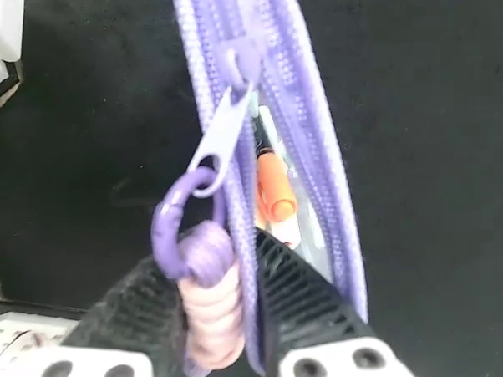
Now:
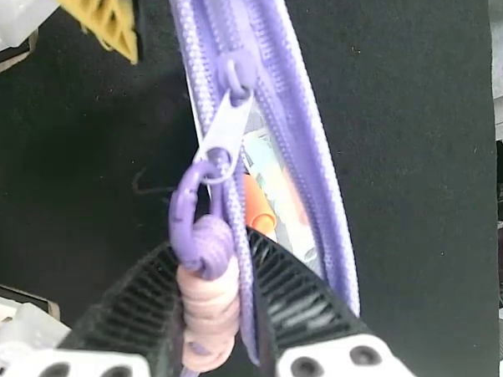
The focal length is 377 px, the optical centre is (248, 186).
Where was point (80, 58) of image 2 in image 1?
[67, 75]
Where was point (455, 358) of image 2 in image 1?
out of view
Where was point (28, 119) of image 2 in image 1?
[34, 149]
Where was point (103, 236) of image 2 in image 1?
[130, 244]
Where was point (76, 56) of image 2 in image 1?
[63, 75]
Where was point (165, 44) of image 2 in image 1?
[147, 38]
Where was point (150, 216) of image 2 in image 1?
hidden
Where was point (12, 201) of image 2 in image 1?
[39, 228]
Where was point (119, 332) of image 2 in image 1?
on the gripper
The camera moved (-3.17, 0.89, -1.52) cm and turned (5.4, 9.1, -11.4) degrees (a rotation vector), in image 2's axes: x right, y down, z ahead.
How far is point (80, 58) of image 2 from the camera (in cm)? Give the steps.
Match in image 1: (67, 75)
Lens distortion: small
Corrected for the turn = (67, 75) rotated by (-5.4, -9.1, 11.4) degrees = (18, 63)
Disparity in x = 18 - 80 = -62 px
Pixels from centre = 18 - 248 = -230 px
Depth = (focal length * move right - pixels from centre * move ahead) / disparity = (377 * (-3.17) - (-230) * (-1.52)) / (-62) = (-1195.09 - 349.6) / (-62) = -1544.69 / (-62) = 24.9 cm
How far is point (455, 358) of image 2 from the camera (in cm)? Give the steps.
Match in image 1: out of view, so can't triangulate
Depth by eye ≈ 43.0 cm
